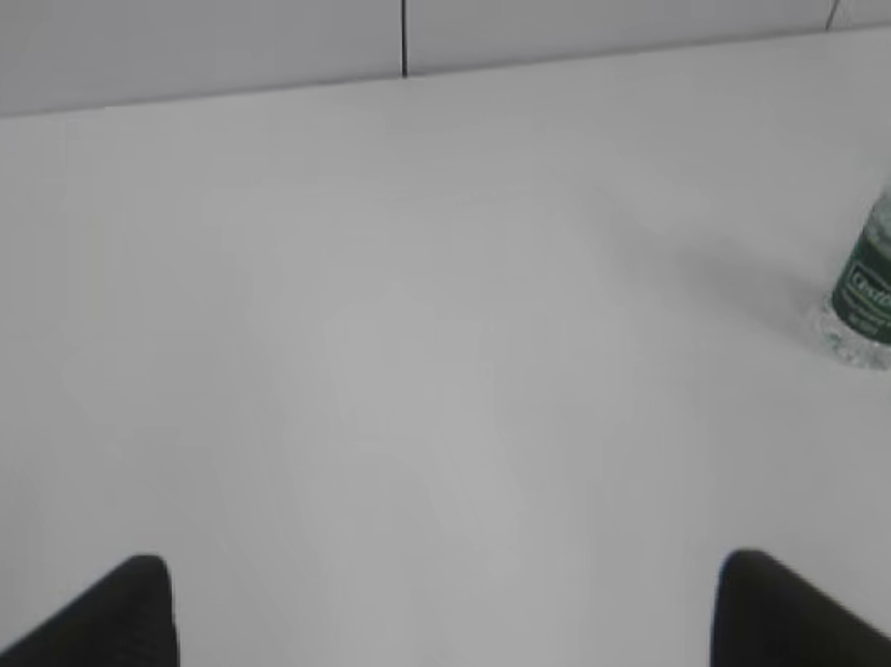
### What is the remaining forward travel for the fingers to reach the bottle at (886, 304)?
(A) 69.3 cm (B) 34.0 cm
(B)

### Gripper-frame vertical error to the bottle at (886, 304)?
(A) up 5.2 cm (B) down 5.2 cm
(B)

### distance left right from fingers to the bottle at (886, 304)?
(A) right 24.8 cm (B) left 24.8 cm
(A)

